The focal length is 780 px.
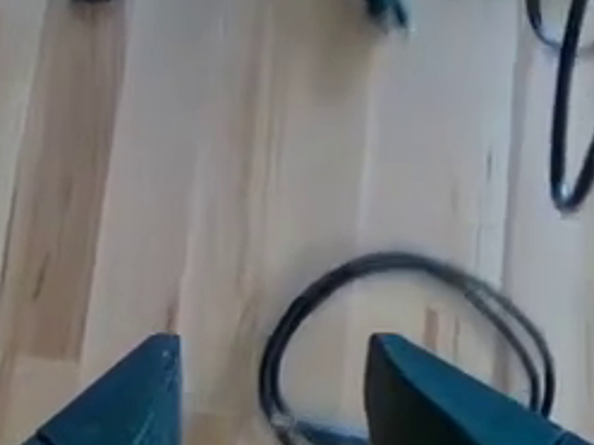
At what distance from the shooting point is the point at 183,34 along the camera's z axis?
1.343 ft

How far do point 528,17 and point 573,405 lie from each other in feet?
0.752

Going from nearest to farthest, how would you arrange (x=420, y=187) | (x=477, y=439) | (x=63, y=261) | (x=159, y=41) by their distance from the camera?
(x=477, y=439) < (x=63, y=261) < (x=159, y=41) < (x=420, y=187)

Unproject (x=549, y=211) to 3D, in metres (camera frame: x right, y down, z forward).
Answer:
(0.146, -0.006, 0.471)

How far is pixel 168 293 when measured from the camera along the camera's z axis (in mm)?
387

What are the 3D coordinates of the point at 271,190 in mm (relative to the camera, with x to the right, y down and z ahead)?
(-14, -17, 414)

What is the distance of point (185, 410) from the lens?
381 mm

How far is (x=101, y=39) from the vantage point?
1.293 feet

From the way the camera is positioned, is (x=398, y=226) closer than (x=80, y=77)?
No

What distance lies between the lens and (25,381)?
0.357m

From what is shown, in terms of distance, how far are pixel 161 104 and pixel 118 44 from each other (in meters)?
0.038

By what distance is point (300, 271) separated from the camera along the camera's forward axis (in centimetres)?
41.2

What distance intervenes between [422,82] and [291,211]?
112 millimetres

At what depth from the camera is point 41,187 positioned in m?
0.373

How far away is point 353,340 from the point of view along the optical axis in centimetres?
41.7

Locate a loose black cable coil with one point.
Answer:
(336,281)

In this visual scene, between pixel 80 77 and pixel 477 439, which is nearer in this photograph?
pixel 477 439

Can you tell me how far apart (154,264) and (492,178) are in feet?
0.666
